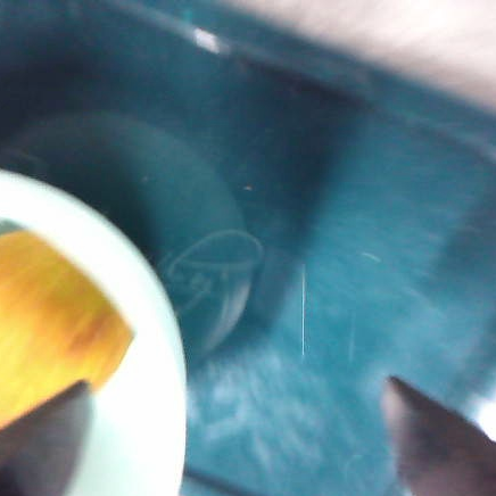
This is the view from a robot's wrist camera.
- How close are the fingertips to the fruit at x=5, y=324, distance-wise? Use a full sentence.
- The Euclidean distance from the gripper fingertips to the fruit at x=5, y=324 is 2.4 inches.
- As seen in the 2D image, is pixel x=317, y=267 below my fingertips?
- No.
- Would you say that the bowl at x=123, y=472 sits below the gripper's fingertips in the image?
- Yes.
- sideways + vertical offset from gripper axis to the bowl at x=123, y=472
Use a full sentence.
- Move the gripper 1.4 inches to the left and 1.5 inches down.
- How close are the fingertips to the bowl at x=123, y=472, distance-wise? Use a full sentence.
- The Euclidean distance from the gripper fingertips to the bowl at x=123, y=472 is 2.1 inches.
